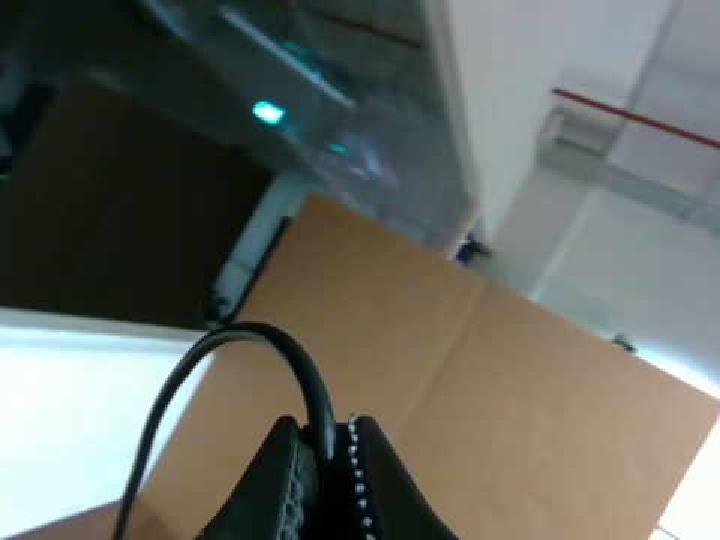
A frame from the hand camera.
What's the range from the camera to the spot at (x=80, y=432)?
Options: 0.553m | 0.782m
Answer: 0.782m
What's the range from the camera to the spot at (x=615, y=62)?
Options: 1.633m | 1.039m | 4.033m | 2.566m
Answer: 2.566m
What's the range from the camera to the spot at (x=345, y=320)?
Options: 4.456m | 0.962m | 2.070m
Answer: 0.962m
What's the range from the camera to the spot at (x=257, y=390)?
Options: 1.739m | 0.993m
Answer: 0.993m
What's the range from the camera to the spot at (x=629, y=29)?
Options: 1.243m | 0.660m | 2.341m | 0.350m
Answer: 2.341m
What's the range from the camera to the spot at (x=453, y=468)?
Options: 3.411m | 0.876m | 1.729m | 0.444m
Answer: 0.876m
